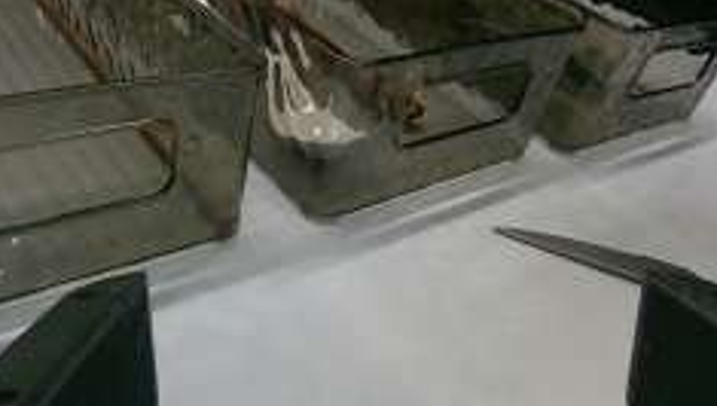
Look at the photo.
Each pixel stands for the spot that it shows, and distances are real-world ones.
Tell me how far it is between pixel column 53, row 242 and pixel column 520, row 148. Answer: 9.6 in
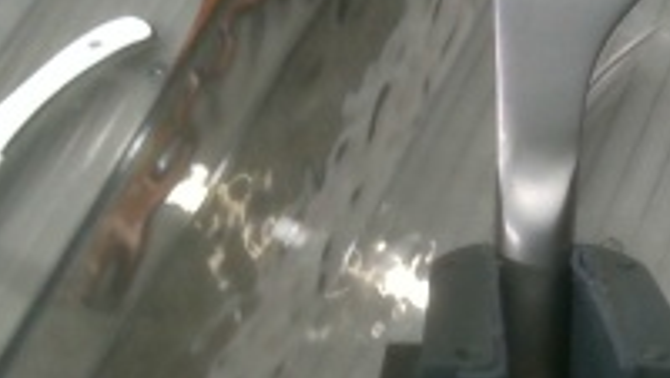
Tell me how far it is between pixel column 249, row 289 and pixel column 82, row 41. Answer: 5.6 in
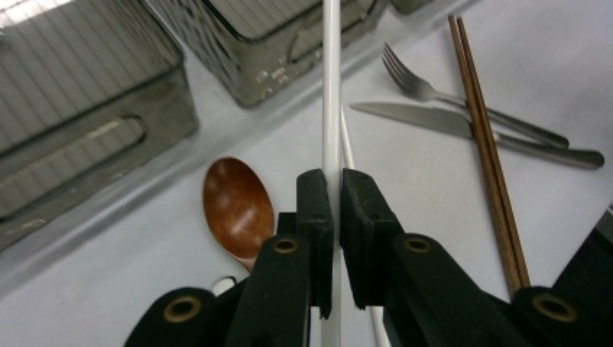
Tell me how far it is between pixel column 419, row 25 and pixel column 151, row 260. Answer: 11.6 in
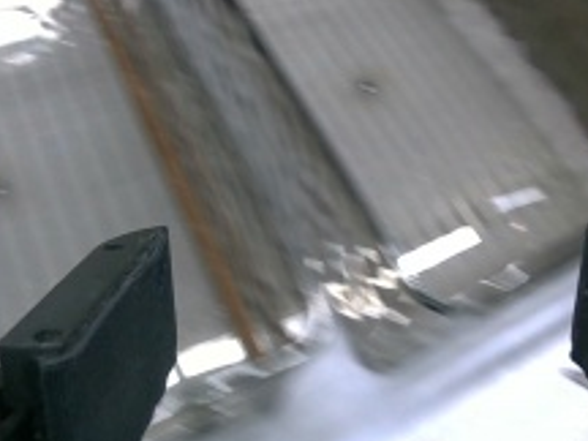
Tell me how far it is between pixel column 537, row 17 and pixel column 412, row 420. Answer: 9.9 in
